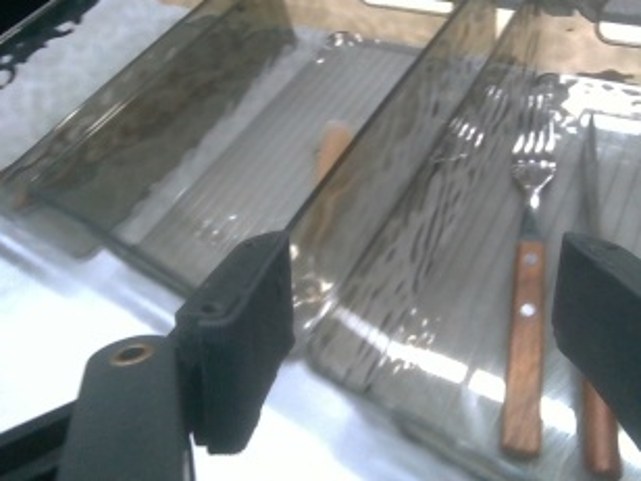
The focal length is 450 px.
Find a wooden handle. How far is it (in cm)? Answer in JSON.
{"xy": [521, 421], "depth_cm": 19.3}
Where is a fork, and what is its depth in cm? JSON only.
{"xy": [533, 163], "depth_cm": 27.4}
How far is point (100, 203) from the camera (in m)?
0.27
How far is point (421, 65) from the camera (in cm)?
23.4
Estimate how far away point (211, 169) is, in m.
0.33
